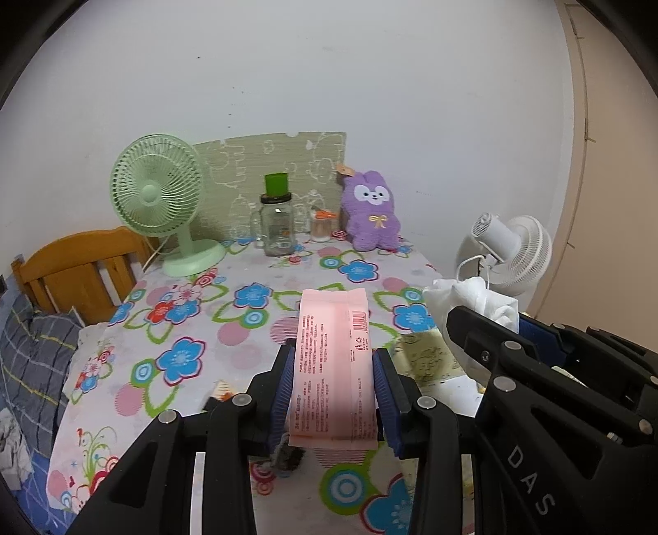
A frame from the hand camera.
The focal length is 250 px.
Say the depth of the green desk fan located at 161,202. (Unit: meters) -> 0.376 meters
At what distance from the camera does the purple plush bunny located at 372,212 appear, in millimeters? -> 581 millimeters
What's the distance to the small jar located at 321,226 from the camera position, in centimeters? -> 62.6 centimeters
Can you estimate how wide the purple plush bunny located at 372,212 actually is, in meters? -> 0.134 meters
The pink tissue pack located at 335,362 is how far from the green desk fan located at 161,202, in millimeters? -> 457 millimeters
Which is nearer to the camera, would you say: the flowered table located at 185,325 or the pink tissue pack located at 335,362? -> the pink tissue pack
